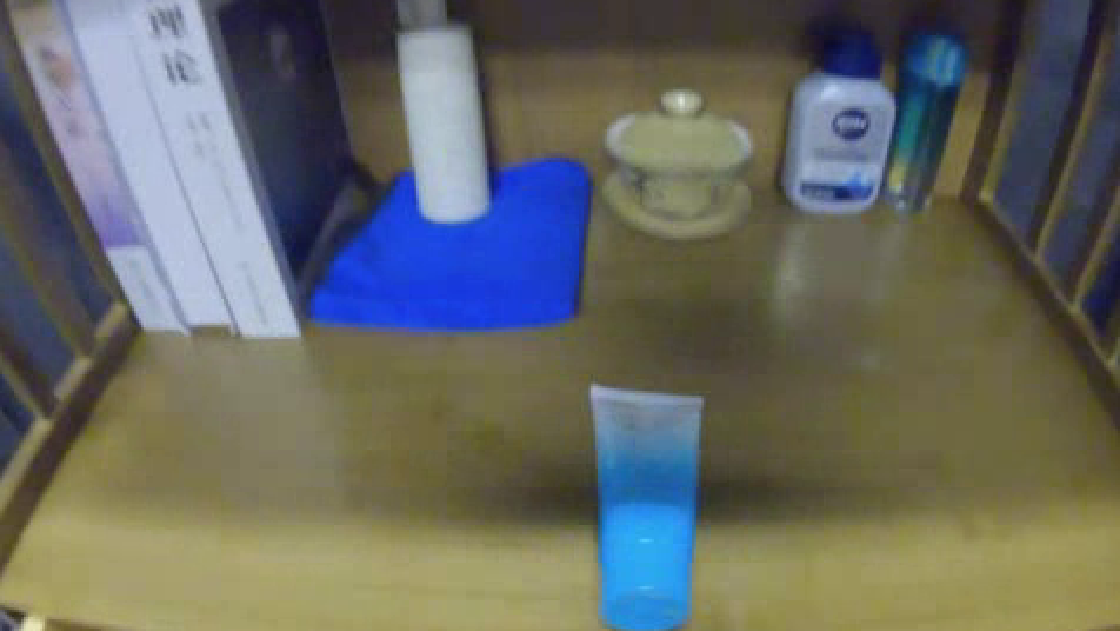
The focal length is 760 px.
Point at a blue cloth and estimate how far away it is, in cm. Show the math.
Pixel: (478, 276)
Opposite edges: (349, 243), (584, 243)
Apparent size = 584 - 349 = 235 px
Actual size ≈ 12.9 cm
Depth = focal length · actual size / apparent size = 760 · 12.9 / 235 = 41.7 cm
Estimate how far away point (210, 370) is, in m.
0.363
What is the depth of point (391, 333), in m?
0.376
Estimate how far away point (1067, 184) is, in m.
0.311
